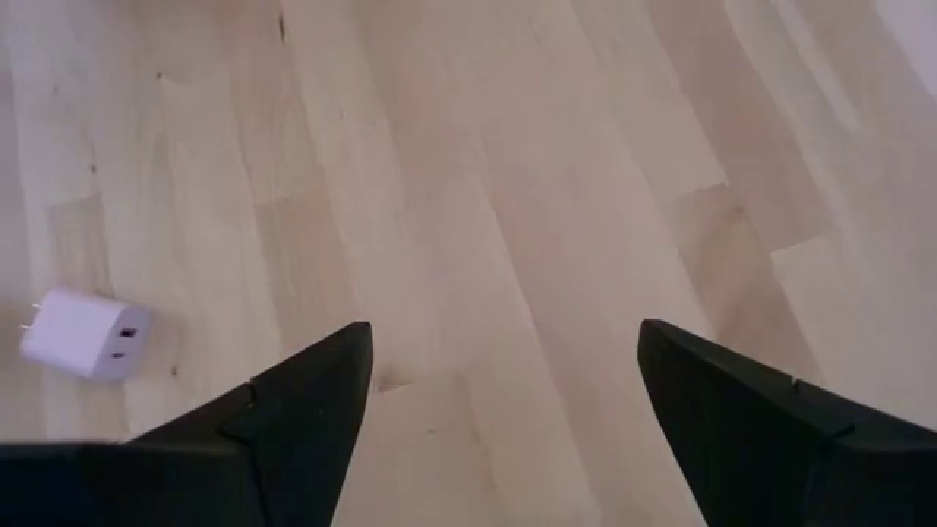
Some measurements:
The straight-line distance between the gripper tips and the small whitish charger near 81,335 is 26.0 cm.
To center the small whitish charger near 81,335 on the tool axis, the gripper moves 21.6 cm to the left and 6.9 cm down.
